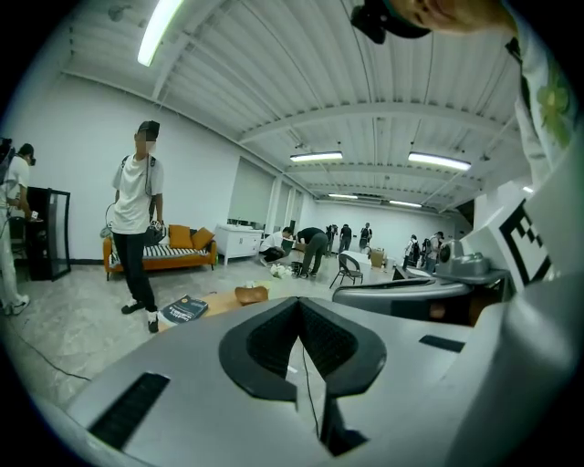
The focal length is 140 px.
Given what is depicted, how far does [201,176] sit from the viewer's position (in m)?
2.342

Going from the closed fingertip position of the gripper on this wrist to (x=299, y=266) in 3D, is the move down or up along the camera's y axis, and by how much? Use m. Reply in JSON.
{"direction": "down", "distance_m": 0.690}

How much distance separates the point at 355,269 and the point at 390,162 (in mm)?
2627

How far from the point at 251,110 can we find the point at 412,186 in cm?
476.5

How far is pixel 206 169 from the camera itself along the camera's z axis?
2398 mm

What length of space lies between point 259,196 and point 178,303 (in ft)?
12.234

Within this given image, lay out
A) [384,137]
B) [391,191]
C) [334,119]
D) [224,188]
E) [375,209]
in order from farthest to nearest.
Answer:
[375,209] → [391,191] → [224,188] → [384,137] → [334,119]

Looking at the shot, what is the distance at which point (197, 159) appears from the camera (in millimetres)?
2178

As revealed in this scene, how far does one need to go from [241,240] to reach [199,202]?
1.190 m

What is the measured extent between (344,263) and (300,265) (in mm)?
999

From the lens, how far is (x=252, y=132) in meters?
2.419

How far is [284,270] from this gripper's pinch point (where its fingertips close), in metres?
0.857

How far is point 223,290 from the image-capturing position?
1.769 m

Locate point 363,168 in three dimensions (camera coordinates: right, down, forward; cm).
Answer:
(174.5, -164.9, 310.1)

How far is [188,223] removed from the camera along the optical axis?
2.310m

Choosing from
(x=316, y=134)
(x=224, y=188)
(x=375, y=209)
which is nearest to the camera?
(x=316, y=134)

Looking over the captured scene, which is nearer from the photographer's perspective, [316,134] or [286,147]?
[316,134]

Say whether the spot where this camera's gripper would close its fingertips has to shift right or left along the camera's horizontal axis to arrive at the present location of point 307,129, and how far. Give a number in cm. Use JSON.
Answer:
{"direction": "right", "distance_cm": 24.2}

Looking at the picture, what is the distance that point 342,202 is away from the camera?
5281mm

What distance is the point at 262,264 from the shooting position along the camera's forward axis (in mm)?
3276

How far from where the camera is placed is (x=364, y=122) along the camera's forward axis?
1757mm

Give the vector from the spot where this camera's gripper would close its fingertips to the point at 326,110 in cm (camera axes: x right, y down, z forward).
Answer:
(45.7, -187.1, 150.9)

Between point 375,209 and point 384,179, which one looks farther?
point 375,209

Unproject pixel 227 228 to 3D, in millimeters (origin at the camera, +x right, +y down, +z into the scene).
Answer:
(-1379, -94, 2665)

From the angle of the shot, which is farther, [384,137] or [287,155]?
[287,155]

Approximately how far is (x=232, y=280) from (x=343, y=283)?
222.0cm

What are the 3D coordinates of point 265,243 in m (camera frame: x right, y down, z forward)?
(-0.667, 0.254, 3.142)
